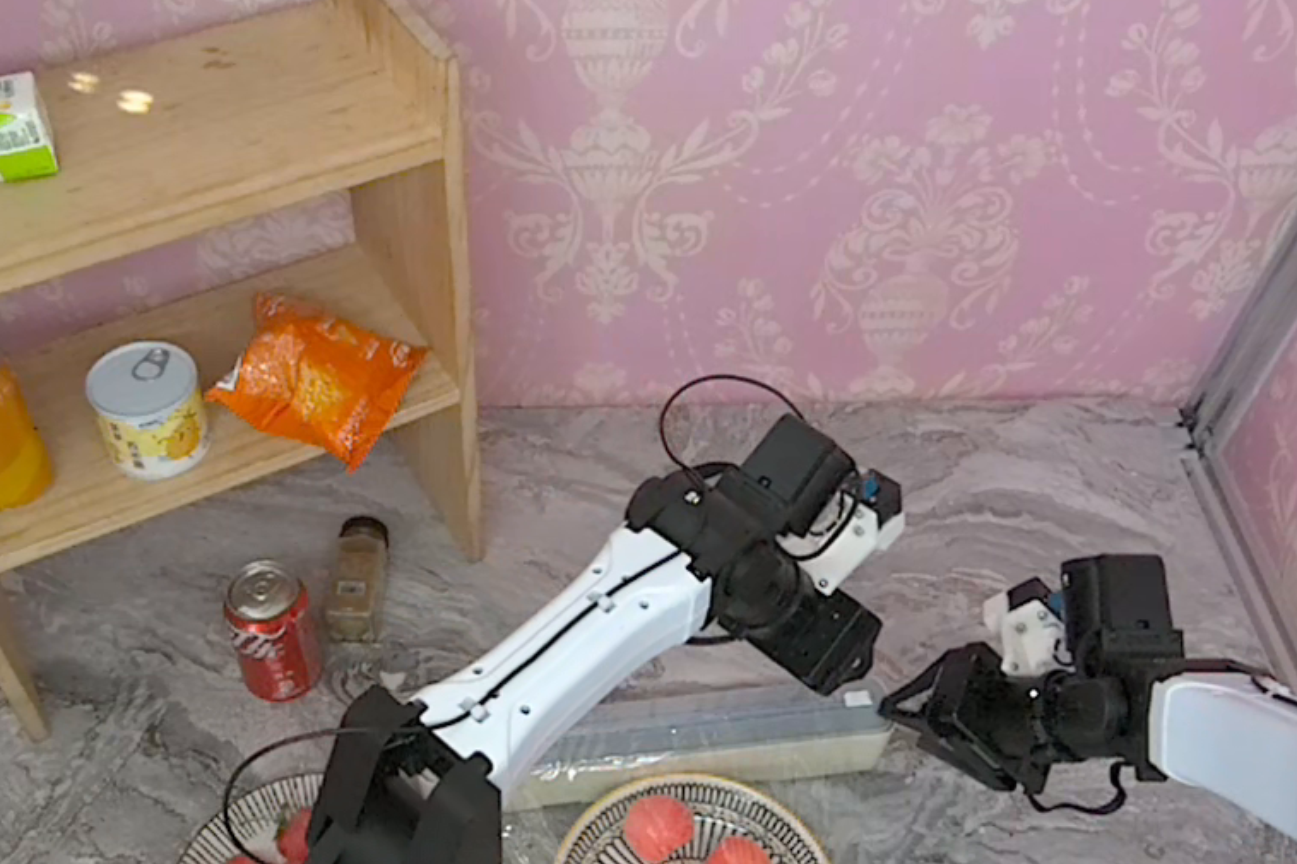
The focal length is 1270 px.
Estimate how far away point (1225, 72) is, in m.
0.98
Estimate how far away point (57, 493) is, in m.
0.89
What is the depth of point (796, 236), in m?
1.10
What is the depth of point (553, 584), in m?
1.11
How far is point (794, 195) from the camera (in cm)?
107.1
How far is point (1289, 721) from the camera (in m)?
0.60
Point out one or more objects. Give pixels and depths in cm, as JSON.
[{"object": "red cola can", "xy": [271, 618], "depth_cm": 95.2}, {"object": "orange snack bag", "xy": [303, 373], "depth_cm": 89.0}, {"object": "wooden two-tier shelf", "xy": [240, 274], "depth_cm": 112.8}, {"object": "white yellow tin can", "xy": [146, 394], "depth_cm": 87.0}]
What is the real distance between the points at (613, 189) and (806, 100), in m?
0.17
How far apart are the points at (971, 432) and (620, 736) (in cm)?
51.8
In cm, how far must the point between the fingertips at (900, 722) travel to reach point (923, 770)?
5.4
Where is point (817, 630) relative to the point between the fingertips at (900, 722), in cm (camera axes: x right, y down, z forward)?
-8.6, -7.7, -10.2
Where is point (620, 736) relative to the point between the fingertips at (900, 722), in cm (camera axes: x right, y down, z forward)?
-21.4, 0.6, -2.7
